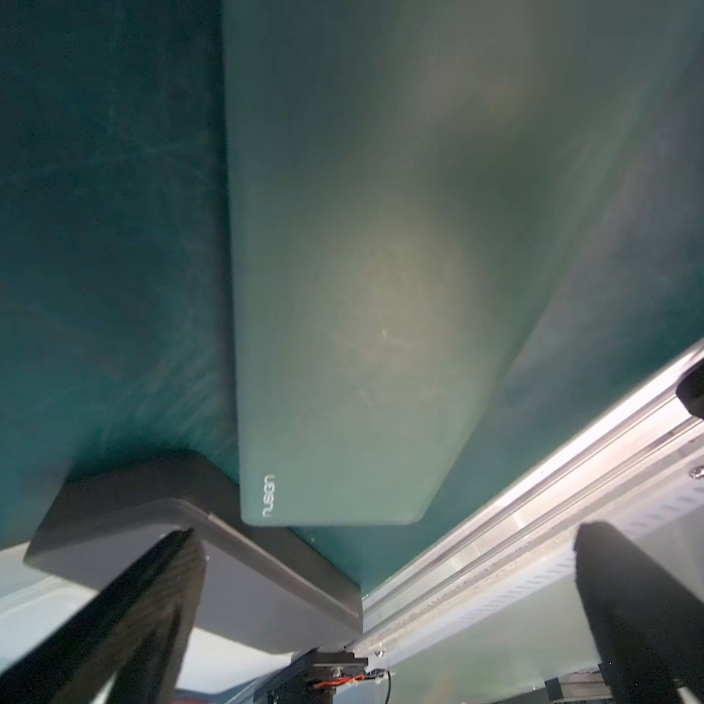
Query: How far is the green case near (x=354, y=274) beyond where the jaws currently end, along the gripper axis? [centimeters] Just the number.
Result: 2.0
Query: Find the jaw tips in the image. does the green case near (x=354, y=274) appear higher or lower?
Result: higher
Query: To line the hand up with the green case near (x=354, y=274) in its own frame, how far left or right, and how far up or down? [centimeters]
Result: 0.7 to the left / 6.1 up
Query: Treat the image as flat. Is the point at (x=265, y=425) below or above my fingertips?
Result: above
